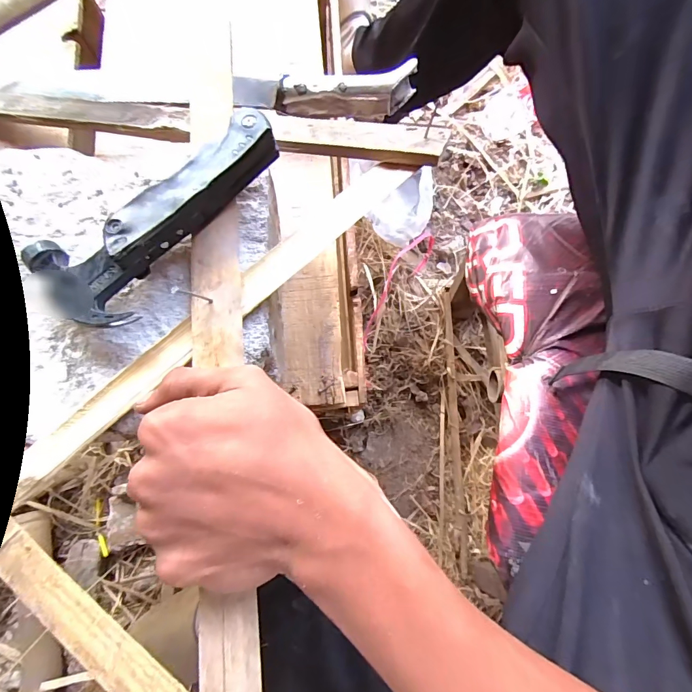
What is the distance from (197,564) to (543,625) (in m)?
0.204

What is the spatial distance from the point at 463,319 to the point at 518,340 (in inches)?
11.04

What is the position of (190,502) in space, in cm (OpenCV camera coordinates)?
(-6.7, 6.7, 16.4)

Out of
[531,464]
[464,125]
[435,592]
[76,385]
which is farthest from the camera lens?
[464,125]

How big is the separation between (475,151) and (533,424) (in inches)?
22.59

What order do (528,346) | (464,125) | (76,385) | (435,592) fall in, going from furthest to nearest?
(464,125) → (528,346) → (76,385) → (435,592)

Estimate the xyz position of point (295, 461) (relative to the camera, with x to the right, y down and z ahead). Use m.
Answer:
(-0.023, 0.052, 0.175)

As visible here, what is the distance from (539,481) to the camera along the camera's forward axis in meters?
0.374

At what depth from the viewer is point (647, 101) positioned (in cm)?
32.5

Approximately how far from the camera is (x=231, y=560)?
16.9 cm

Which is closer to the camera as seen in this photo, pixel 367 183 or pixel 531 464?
pixel 367 183

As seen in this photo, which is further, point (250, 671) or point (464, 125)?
point (464, 125)

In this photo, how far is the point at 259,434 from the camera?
175 mm

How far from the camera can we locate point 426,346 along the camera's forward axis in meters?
0.649

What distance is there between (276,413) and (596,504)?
0.732 feet

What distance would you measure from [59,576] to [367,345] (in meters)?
0.508

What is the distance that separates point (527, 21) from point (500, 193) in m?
0.381

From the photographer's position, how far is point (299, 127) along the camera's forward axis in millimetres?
271

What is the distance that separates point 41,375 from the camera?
0.221 m

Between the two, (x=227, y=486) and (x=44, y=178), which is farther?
(x=44, y=178)

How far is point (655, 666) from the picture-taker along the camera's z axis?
0.213 m

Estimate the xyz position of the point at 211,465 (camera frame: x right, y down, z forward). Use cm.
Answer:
(-5.8, 5.1, 16.6)

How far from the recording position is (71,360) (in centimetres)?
22.5
